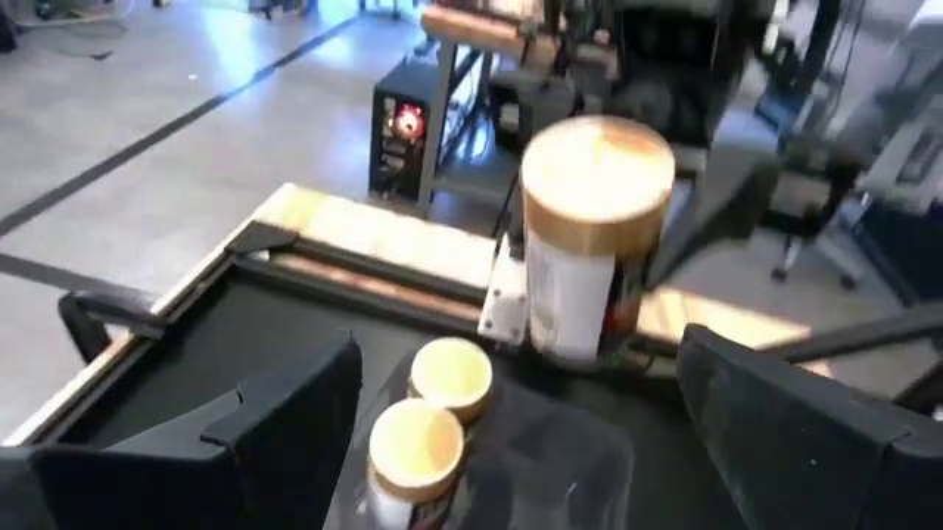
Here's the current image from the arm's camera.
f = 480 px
Input: Can you tell how far the tan lid seen at [597, 167] is from the camera? Round it.
Output: Roughly 7 in
Input: If the gripper were to line up with the tan lid seen at [597, 167], would it shift left or right?
Output: Right
Input: how do i move the hand so it points straight at the tan-lidded jar seen at [417, 435], left/right and up/down
Round it.
Output: Left 2 in and down 6 in
